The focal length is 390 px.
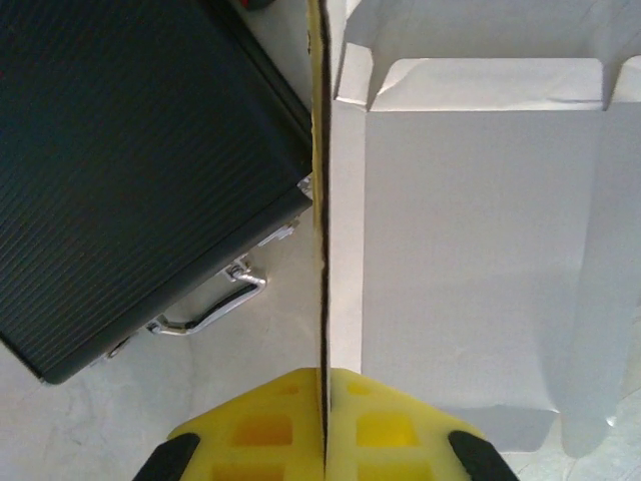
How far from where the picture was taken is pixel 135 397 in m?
0.393

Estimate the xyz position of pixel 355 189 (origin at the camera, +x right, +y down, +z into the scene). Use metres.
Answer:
(0.026, -0.035, 0.263)

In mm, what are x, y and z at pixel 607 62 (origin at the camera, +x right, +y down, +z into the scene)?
(154, -95, 207)

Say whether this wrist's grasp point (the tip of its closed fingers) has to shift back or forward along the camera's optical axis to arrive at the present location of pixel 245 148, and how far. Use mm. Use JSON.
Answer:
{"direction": "forward", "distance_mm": 108}

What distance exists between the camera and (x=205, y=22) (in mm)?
184

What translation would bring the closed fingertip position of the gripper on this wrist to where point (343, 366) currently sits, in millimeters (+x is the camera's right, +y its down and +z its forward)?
(20, 64, 221)

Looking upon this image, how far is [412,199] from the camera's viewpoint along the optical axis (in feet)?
0.844

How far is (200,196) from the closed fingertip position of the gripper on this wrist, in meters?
0.153

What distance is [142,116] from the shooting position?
0.207 meters

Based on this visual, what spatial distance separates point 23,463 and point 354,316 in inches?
19.21

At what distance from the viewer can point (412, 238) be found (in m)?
0.267

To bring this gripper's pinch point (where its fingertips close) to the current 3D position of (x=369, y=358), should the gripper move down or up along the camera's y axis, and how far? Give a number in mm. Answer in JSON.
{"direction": "down", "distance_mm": 57}

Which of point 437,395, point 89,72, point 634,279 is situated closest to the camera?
point 89,72

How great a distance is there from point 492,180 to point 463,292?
0.260 ft

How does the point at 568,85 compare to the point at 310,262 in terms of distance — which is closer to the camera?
the point at 568,85

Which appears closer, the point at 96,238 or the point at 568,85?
the point at 568,85

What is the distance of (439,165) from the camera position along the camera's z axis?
24.5 centimetres

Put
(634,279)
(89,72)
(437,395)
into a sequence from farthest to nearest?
(437,395) → (634,279) → (89,72)

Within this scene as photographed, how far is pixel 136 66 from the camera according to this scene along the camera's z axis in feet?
0.648

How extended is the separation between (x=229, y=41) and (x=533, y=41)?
6.34 inches

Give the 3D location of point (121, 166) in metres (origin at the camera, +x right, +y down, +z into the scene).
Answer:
(-0.110, -0.042, 0.221)

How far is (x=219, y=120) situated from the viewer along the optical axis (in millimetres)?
198

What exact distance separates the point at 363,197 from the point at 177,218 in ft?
0.388

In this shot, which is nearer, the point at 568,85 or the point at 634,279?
the point at 568,85

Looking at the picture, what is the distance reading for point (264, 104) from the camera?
194 millimetres

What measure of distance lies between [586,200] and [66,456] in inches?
22.82

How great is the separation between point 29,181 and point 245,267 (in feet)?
0.467
